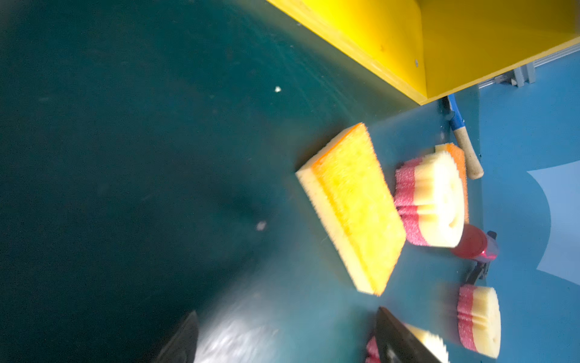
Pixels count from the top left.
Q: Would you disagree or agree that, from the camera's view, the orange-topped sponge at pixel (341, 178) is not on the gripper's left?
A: agree
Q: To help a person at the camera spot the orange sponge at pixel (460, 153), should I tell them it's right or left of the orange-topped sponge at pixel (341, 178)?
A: right
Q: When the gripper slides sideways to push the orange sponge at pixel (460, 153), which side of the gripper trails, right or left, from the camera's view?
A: left
